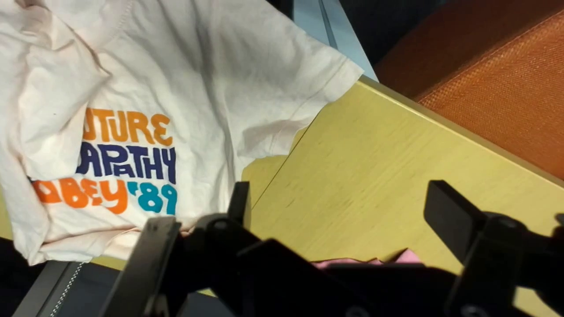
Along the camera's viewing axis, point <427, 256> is 47.5 cm out.
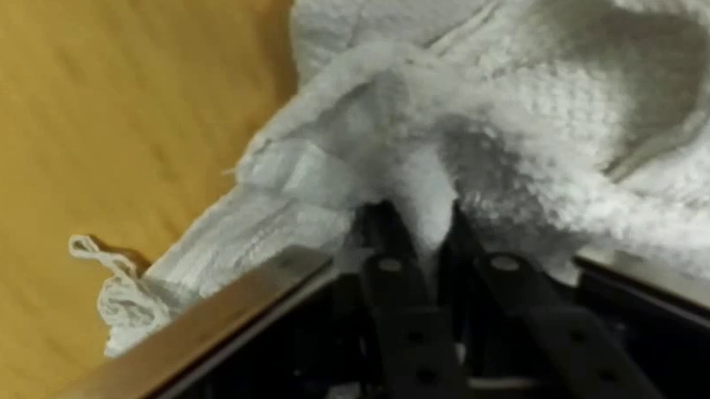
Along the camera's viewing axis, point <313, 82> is 14.2 cm out.
